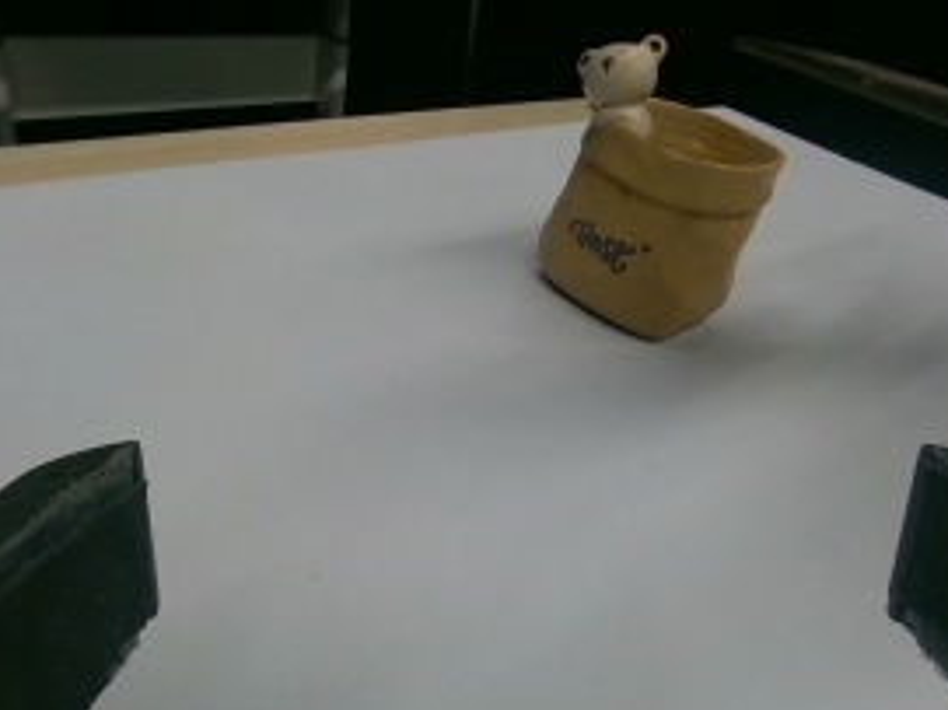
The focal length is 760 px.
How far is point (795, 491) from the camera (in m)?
0.260
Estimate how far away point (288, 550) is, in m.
0.201
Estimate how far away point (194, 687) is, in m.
0.167
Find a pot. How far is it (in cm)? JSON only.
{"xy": [659, 218], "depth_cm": 29.0}
